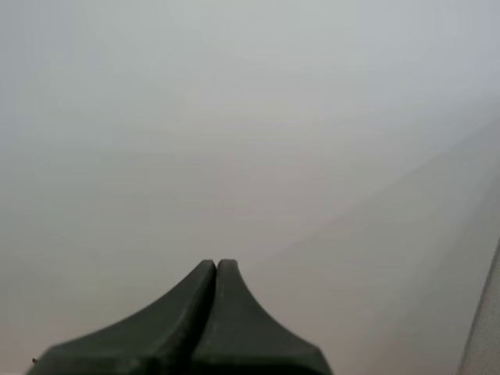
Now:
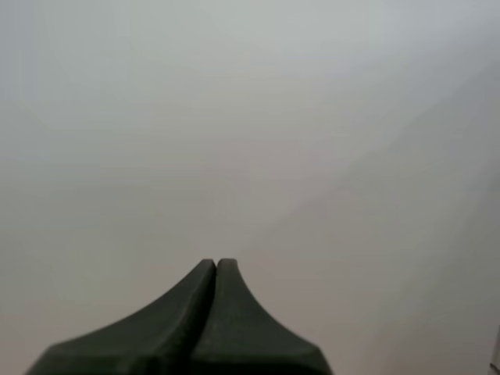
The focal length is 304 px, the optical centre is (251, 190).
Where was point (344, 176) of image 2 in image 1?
[337, 221]
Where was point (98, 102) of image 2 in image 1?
[128, 153]
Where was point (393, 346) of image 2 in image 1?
[373, 360]
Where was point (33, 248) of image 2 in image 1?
[67, 268]
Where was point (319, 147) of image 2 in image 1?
[316, 197]
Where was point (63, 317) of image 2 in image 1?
[90, 324]
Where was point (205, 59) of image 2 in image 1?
[222, 122]
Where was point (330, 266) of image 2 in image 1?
[322, 293]
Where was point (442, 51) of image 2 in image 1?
[424, 124]
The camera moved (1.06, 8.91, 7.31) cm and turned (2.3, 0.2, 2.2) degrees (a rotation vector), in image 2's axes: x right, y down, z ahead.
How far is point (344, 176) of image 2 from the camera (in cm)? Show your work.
In image 1: (337, 221)
Lens distortion: small
Without the rotation = (337, 221) rotated by (-2.3, -0.2, -2.2) degrees = (338, 230)
Parallax in y = 230 - 176 = 54 px
Pixels from centre = 230 - 190 = 40 px
Depth = (focal length * move down - pixels from centre * move ahead) / parallax = (304 * 8.91 - 40 * 7.31) / 54 = (2708.64 - 292.4) / 54 = 2416.24 / 54 = 44.7 cm
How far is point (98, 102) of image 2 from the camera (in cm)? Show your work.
In image 1: (128, 153)
Lens distortion: small
Without the rotation = (128, 153) rotated by (-2.3, -0.2, -2.2) degrees = (126, 170)
Parallax in y = 170 - 102 = 68 px
Pixels from centre = 170 - 190 = -20 px
Depth = (focal length * move down - pixels from centre * move ahead) / parallax = (304 * 8.91 - (-20) * 7.31) / 68 = (2708.64 - (-146.2)) / 68 = 2854.84 / 68 = 42.0 cm
